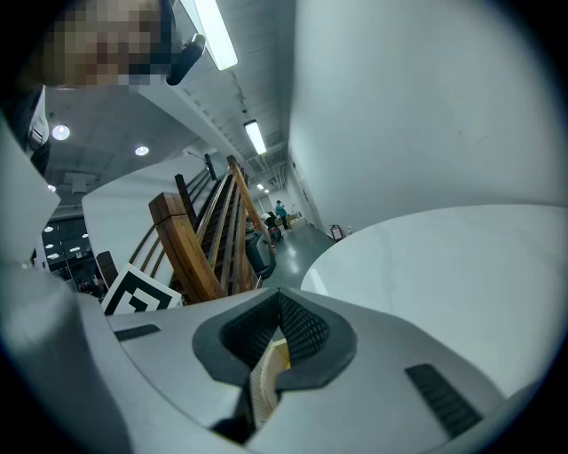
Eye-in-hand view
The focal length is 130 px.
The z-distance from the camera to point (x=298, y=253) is 263.8 cm.
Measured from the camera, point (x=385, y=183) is 65.5 cm away.
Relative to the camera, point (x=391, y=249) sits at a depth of 29.5 cm.
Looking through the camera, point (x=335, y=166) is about 118.6 cm away.
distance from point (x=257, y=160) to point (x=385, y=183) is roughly 323.5 cm
